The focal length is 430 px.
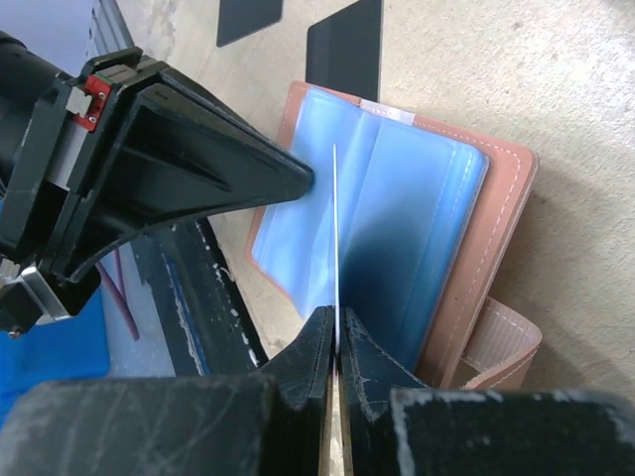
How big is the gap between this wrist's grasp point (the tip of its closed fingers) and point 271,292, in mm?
106

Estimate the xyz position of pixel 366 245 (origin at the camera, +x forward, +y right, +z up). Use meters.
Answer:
(0.165, 0.019, -0.003)

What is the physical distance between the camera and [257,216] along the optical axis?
9.56 inches

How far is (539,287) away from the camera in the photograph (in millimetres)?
126

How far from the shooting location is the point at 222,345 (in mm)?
290

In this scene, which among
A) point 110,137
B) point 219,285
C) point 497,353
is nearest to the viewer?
point 497,353

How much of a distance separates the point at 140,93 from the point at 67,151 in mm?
36

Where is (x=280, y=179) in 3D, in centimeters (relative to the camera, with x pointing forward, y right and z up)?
(19.6, -1.6, 2.6)

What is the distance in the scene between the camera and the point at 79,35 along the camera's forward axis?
0.617 m

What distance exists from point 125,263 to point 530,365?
0.436m

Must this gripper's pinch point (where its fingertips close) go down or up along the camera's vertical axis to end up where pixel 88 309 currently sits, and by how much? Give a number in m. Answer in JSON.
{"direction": "down", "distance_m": 0.061}

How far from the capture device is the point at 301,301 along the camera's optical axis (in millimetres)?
206

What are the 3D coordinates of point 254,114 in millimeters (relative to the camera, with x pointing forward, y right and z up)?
(265, -38, 75)

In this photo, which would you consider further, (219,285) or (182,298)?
(182,298)

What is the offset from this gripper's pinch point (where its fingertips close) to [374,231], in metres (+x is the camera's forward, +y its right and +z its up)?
(0.015, 0.015, 0.031)

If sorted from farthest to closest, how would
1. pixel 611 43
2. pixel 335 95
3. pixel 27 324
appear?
1. pixel 27 324
2. pixel 335 95
3. pixel 611 43

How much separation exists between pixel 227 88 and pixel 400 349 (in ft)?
0.728

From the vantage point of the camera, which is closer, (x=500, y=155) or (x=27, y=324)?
(x=500, y=155)

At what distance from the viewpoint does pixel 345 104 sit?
0.604 feet

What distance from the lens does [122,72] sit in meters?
0.170

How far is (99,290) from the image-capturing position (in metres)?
0.568

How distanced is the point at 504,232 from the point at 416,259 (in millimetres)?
32

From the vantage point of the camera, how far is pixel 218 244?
305 millimetres

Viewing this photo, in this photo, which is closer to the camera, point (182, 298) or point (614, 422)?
point (614, 422)

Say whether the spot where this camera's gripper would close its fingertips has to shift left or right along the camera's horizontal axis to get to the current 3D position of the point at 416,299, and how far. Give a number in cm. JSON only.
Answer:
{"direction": "right", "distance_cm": 2.7}

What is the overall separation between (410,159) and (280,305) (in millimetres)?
124
